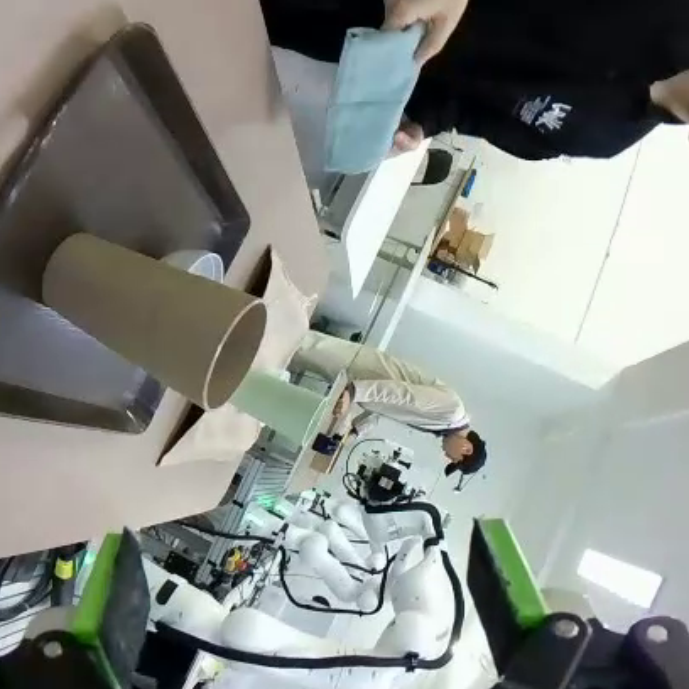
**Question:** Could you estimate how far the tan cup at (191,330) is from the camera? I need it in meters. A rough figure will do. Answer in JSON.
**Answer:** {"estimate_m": 0.38}

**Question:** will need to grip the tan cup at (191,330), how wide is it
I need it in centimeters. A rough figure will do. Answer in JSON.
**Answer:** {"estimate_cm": 7}

